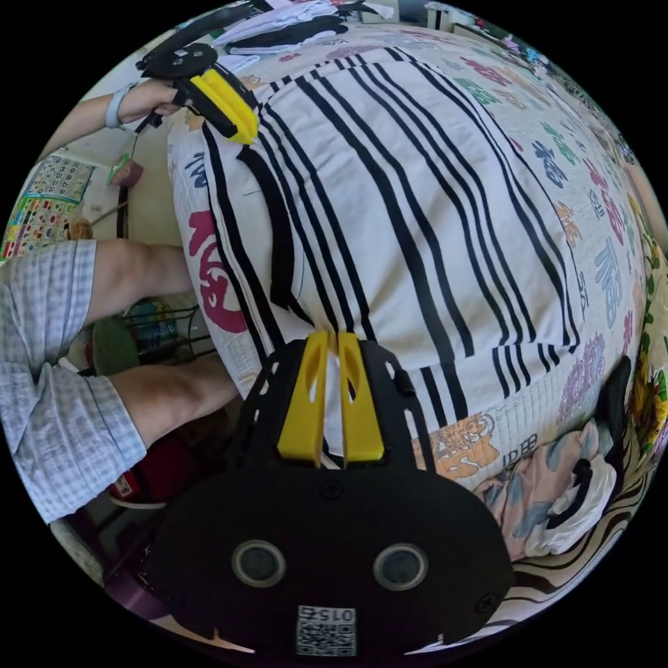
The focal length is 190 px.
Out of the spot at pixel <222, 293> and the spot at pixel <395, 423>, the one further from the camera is the spot at pixel <222, 293>.
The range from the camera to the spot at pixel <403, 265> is 135 mm.
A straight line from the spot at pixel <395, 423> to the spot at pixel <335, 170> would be 182 mm long.
